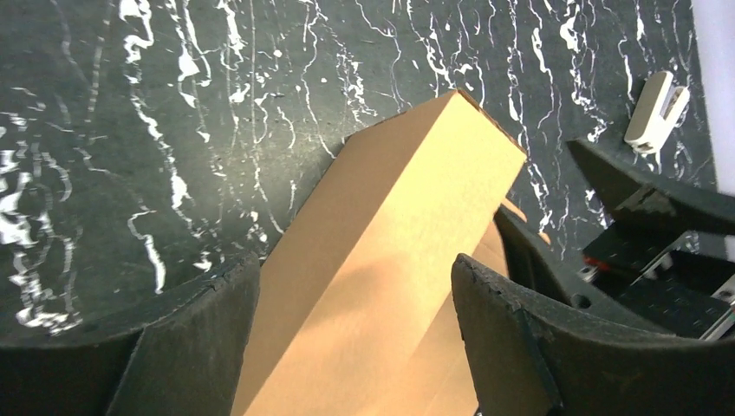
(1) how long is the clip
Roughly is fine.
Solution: 10 centimeters
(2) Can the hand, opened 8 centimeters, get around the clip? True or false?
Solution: True
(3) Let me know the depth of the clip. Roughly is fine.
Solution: 47 centimeters
